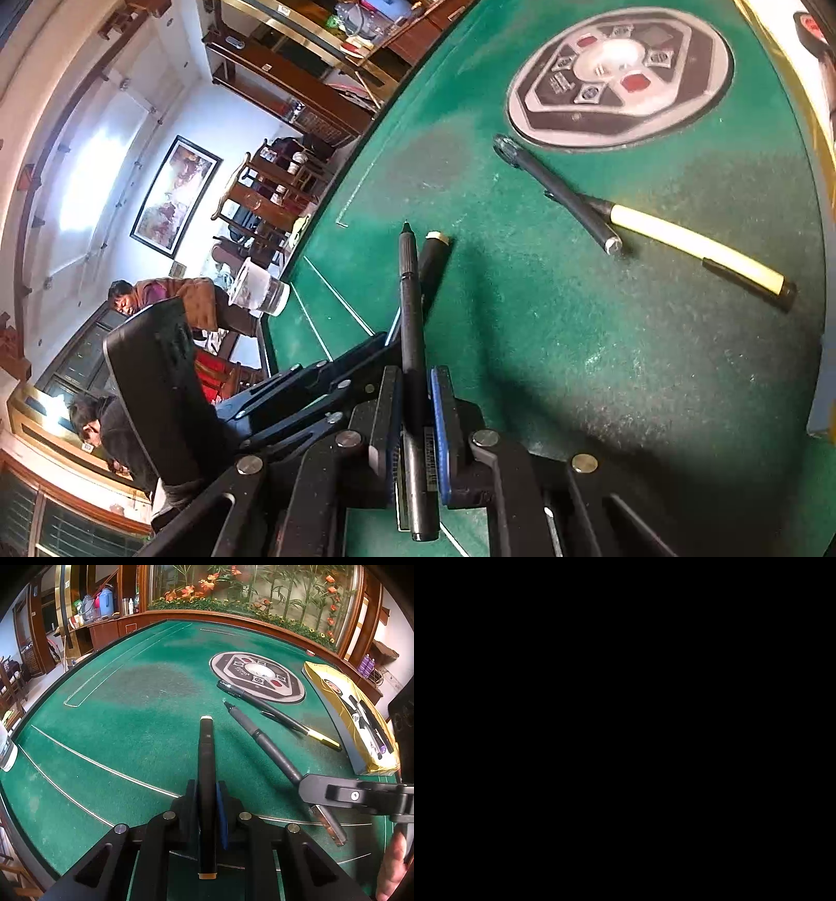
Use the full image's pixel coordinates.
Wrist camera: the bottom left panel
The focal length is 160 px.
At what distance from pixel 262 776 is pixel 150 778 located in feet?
0.338

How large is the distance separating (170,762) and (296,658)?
495mm

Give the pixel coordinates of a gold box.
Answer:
(336, 694)

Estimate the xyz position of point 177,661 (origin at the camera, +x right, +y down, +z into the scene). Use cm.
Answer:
(-5.1, -15.3, 26.6)

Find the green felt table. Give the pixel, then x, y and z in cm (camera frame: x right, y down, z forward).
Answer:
(129, 725), at (-8.4, -2.0, 16.4)

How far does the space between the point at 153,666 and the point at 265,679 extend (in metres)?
0.202

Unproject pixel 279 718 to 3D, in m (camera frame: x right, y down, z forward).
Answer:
(0.095, -0.032, 0.186)

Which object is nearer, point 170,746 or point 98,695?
point 170,746

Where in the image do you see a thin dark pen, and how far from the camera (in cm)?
(259, 735), 11.2 cm

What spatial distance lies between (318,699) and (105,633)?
170.2 centimetres

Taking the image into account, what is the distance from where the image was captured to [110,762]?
13.5 cm

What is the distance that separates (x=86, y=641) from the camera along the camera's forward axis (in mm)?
1175

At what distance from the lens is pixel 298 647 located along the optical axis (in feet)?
1.598

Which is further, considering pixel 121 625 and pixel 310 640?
pixel 121 625

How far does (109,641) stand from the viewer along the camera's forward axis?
3.577 ft

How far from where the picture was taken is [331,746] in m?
0.172

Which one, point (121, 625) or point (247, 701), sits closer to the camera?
point (247, 701)

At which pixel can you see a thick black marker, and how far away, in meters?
[206,756], 0.138 meters

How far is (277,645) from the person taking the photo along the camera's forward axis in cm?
43.8

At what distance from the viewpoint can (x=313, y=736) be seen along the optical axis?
174mm

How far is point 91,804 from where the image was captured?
0.352ft
